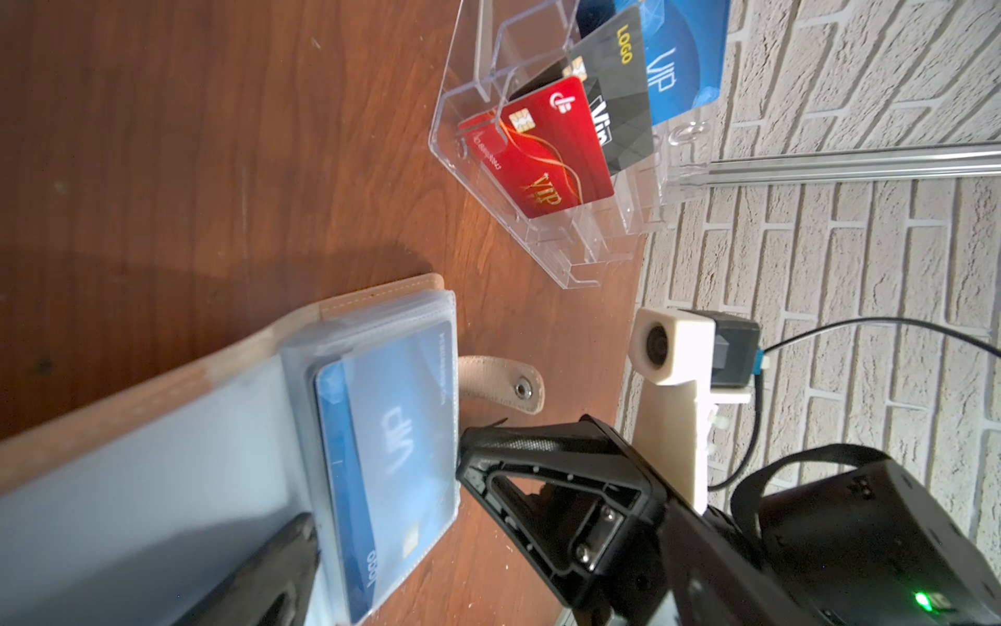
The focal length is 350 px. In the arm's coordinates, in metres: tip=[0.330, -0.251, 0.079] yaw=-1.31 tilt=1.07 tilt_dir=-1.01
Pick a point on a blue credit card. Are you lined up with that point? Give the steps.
Blue credit card: pixel (387, 389)
Spot straight below the gripper: (386, 474)
Offset right in the image ≈ 0.003 m
Offset up in the image ≈ 0.026 m
Image right, in the arm's axes = (cos(yaw), sin(yaw)) = (cos(-1.31), sin(-1.31)) = (0.258, -0.966)
Image up, in the arm's axes = (-sin(yaw), cos(yaw)) = (0.966, 0.258)
Move = offset right × image right + offset up × image up = 0.003 × (0.258, -0.966) + 0.026 × (0.966, 0.258) = (0.026, 0.004) m
New position = tip + move = (0.330, -0.251) + (0.026, 0.004) = (0.356, -0.247) m
Distance to move = √(0.026² + 0.004²) = 0.026 m
Lined up (within 0.02 m)? 0.026 ≥ 0.02, so no
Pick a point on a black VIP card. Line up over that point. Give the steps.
Black VIP card: pixel (606, 59)
Spot straight below the gripper: (386, 474)
Offset right in the image ≈ 0.092 m
Offset up in the image ≈ 0.138 m
Image right, in the arm's axes = (cos(yaw), sin(yaw)) = (cos(-1.31), sin(-1.31)) = (0.258, -0.966)
Image up, in the arm's axes = (-sin(yaw), cos(yaw)) = (0.966, 0.258)
Move = offset right × image right + offset up × image up = 0.092 × (0.258, -0.966) + 0.138 × (0.966, 0.258) = (0.157, -0.053) m
New position = tip + move = (0.330, -0.251) + (0.157, -0.053) = (0.487, -0.304) m
Distance to move = √(0.157² + (-0.053)²) = 0.166 m
Already lined up (within 0.02 m)? 0.166 ≥ 0.02, so no
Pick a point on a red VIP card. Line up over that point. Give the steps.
Red VIP card: pixel (544, 157)
Spot straight below the gripper: (386, 474)
Offset right in the image ≈ 0.103 m
Offset up in the image ≈ 0.108 m
Image right, in the arm's axes = (cos(yaw), sin(yaw)) = (cos(-1.31), sin(-1.31)) = (0.258, -0.966)
Image up, in the arm's axes = (-sin(yaw), cos(yaw)) = (0.966, 0.258)
Move = offset right × image right + offset up × image up = 0.103 × (0.258, -0.966) + 0.108 × (0.966, 0.258) = (0.131, -0.072) m
New position = tip + move = (0.330, -0.251) + (0.131, -0.072) = (0.461, -0.323) m
Distance to move = √(0.131² + (-0.072)²) = 0.149 m
Already lined up (within 0.02 m)? 0.149 ≥ 0.02, so no
